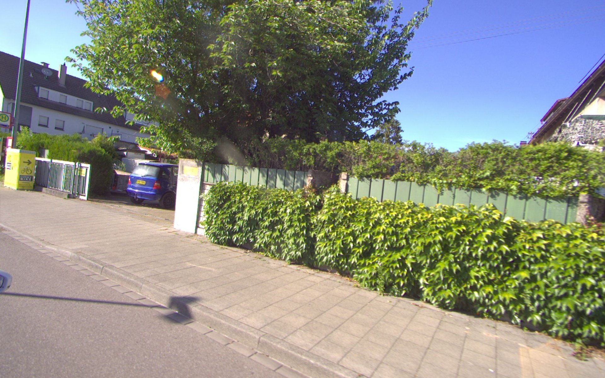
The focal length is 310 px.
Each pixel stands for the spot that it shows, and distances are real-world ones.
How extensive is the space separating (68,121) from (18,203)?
108ft

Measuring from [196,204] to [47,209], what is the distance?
5.20 m

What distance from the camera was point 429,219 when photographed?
4495 millimetres

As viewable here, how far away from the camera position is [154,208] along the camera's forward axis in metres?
11.1

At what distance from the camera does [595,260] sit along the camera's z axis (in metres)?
3.43

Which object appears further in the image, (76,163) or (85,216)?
(76,163)

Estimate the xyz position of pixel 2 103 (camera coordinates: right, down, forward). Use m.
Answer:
(-29.70, -8.93, 30.63)

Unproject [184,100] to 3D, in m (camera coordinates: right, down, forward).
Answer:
(-2.65, -2.07, 6.91)

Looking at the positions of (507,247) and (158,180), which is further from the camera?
(158,180)

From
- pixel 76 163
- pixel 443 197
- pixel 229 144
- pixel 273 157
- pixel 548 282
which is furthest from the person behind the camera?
pixel 76 163

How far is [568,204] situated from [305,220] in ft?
12.0

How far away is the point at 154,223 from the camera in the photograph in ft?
26.8

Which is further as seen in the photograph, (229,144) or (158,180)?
(158,180)

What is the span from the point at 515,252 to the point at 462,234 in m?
0.65

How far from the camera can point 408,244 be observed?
182 inches

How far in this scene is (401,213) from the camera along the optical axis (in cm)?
471

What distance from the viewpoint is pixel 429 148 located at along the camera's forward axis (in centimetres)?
473

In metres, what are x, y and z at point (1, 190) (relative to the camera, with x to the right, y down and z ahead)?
(-11.39, -0.25, 11.70)

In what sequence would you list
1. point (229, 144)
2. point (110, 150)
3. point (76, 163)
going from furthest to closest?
point (110, 150) → point (76, 163) → point (229, 144)

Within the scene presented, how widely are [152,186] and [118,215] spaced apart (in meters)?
2.08

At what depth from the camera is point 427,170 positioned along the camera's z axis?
4.96m

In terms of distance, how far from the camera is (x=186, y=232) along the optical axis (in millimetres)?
7429

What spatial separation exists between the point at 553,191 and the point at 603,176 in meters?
0.53
